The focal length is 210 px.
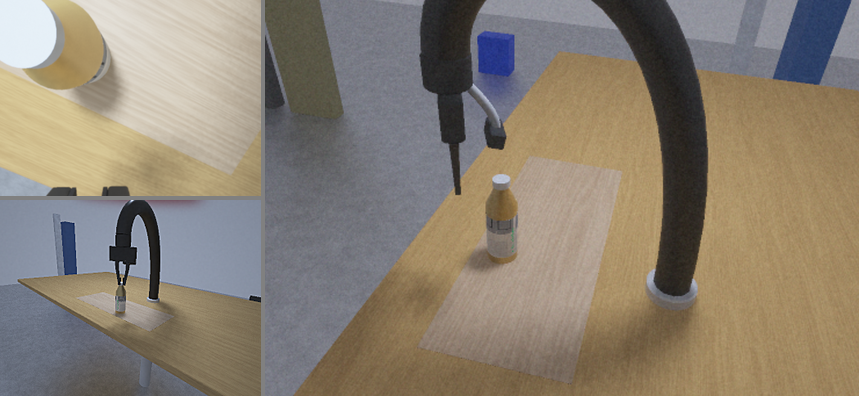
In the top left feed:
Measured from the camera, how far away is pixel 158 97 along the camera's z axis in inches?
10.44

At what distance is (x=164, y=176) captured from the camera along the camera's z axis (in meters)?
0.278

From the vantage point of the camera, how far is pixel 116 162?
10.78 inches

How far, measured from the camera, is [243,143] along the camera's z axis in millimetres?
275

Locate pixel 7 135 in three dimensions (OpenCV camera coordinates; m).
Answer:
(-0.156, 0.049, 0.266)

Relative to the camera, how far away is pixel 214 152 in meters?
0.276

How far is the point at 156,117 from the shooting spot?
268 mm

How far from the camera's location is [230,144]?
27.5cm

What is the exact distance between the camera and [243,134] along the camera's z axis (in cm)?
27.4

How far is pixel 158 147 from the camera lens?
273 mm
